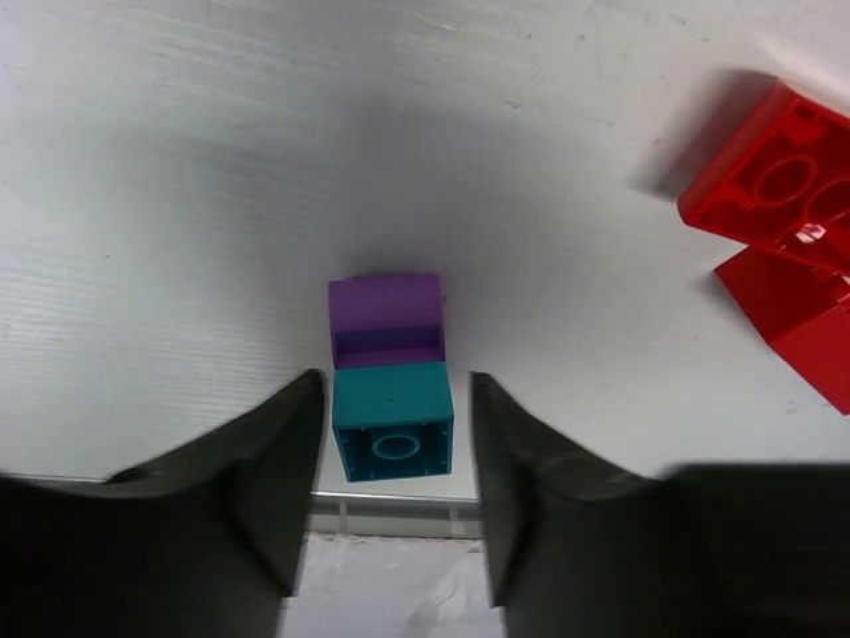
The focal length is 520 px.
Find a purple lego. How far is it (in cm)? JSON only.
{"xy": [385, 318], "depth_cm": 14.5}
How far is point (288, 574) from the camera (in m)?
0.109
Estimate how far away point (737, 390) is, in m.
0.212
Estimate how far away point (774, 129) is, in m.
0.104
